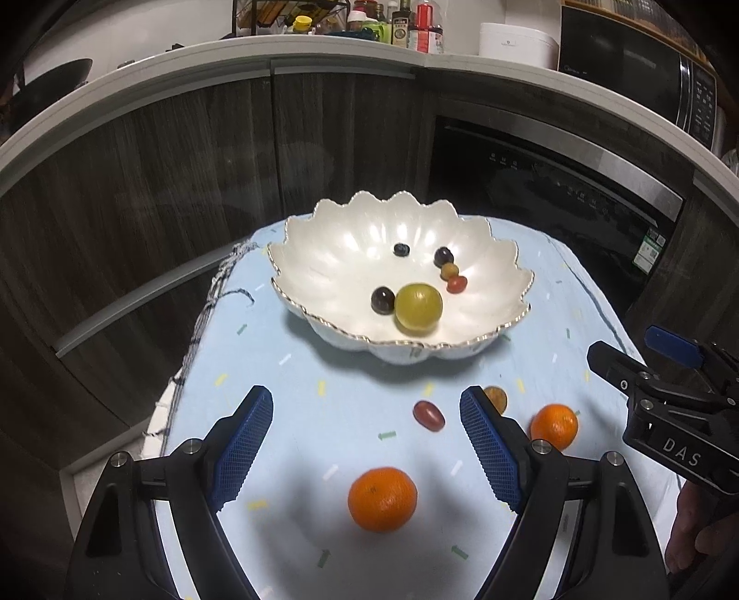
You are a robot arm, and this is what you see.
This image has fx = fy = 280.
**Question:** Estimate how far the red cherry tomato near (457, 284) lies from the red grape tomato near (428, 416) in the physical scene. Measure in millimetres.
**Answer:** 171 millimetres

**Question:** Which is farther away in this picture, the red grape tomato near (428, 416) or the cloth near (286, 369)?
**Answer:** The cloth.

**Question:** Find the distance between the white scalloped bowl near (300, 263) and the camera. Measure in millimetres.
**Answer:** Somewhere near 318 millimetres.

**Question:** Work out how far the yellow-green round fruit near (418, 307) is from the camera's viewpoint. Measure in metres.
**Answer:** Estimated at 0.258 metres.

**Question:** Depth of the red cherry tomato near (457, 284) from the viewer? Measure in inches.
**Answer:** Maybe 12.8 inches.

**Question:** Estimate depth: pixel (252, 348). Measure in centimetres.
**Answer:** About 26.7 centimetres from the camera.

